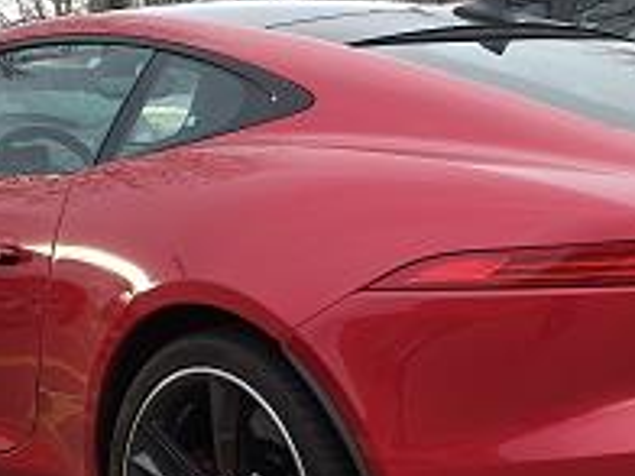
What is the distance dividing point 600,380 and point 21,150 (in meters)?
1.67

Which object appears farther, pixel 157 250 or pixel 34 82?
pixel 34 82

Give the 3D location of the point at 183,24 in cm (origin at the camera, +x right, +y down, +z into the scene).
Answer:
(-30, -48, 380)

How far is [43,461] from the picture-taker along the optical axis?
12.1 ft

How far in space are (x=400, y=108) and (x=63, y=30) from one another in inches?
43.5

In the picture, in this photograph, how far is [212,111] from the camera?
3552 mm

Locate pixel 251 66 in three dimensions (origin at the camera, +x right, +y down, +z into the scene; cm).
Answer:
(-14, -36, 355)

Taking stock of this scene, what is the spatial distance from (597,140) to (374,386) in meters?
0.65

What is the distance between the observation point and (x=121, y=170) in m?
3.59

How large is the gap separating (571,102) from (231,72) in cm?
73

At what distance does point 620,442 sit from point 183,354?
920mm

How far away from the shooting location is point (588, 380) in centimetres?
280

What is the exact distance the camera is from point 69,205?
3.62 m

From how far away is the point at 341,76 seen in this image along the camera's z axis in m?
3.42

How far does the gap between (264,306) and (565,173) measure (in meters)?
0.60

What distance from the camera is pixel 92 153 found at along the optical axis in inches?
146

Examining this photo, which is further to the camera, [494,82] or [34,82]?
[34,82]

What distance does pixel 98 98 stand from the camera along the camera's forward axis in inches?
151

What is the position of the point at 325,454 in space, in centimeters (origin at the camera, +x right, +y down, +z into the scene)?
(1, 39, 302)

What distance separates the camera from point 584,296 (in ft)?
9.18
